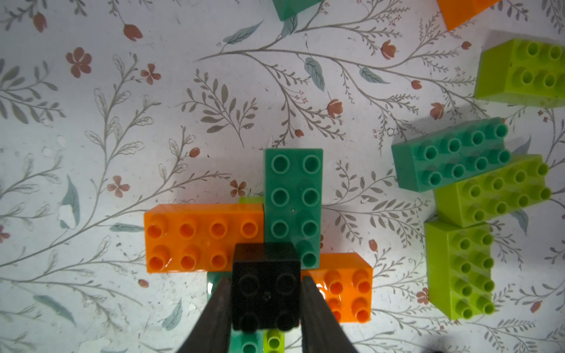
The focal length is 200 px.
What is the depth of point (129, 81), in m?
0.129
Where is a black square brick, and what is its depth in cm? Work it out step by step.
Position in the image: (264, 287)
Endpoints: (232, 288), (300, 288)
Apparent size = 300 - 232 = 68 px
True size: about 3.0 cm
Depth = focal length * true size / apparent size = 200 * 3.0 / 68 = 8.8 cm
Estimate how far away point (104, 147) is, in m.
0.132
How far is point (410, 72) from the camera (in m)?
0.137
